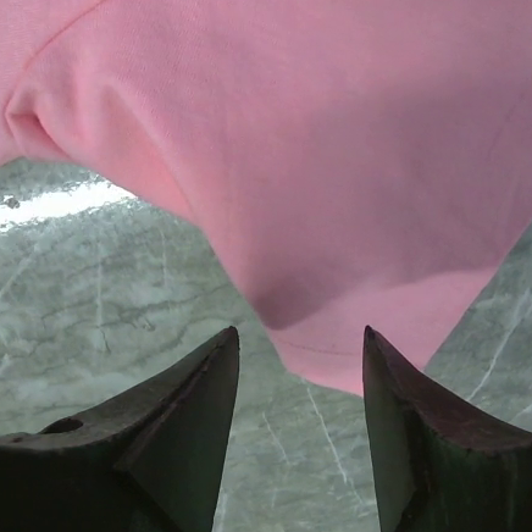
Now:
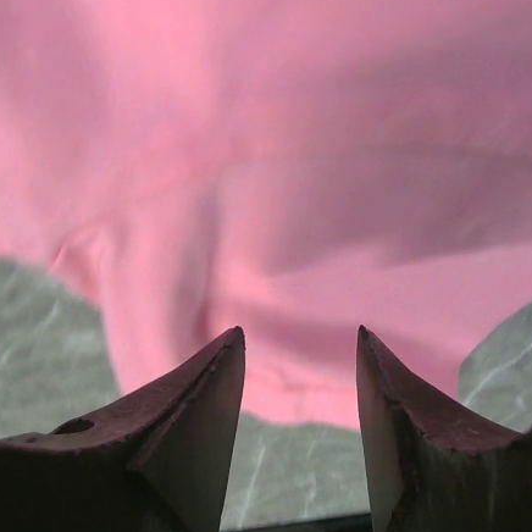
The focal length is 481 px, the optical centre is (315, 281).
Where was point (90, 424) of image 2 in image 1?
on the gripper
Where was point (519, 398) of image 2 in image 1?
hidden
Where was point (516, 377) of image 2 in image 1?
hidden
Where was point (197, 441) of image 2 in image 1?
on the gripper
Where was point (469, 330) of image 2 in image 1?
hidden
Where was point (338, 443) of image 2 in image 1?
[301, 490]
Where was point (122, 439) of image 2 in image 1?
on the gripper
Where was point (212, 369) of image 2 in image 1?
on the gripper
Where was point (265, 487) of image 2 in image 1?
out of view
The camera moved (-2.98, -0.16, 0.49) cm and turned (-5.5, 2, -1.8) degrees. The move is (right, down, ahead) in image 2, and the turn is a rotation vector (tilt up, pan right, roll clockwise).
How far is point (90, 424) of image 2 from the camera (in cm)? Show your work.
Same point in image 1: it moves with the camera, so can't triangulate
Depth: about 7.8 cm
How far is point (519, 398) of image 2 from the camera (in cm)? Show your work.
Same point in image 1: hidden, so can't triangulate
Depth: about 22.8 cm
